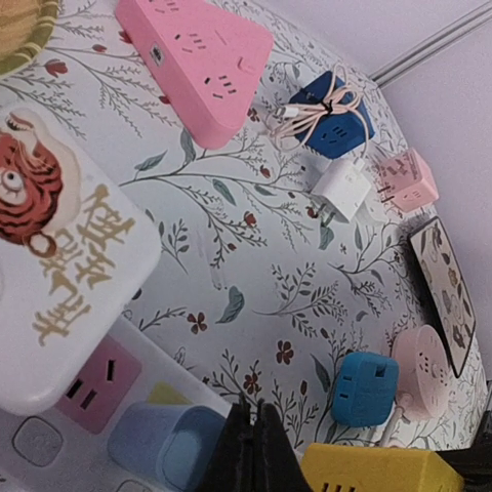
(1) Turn the photo upside down with a half-turn. Is the pink adapter at 206,55 then to the left or right of the blue square adapter at 365,390?
Solution: right
(2) Would choosing the pink adapter at 206,55 be an error if the request was for whichever of the pink adapter at 206,55 and the blue square adapter at 365,390 is further left in the image?
Solution: no
